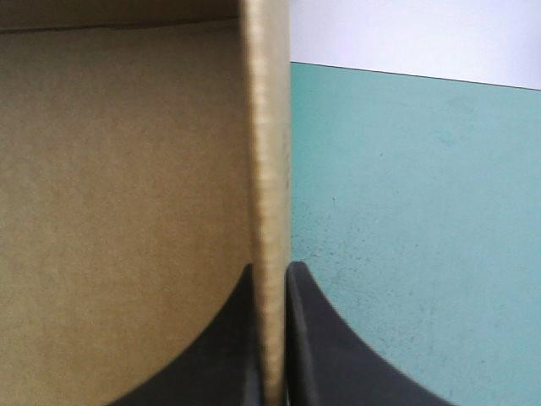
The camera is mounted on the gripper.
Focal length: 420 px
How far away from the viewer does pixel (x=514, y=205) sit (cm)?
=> 47.6
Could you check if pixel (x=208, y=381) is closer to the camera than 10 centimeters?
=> Yes
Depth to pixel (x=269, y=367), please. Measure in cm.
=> 8.5
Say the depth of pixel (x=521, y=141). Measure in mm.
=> 515
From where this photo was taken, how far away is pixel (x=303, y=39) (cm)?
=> 65.1
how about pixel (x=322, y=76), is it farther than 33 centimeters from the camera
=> Yes
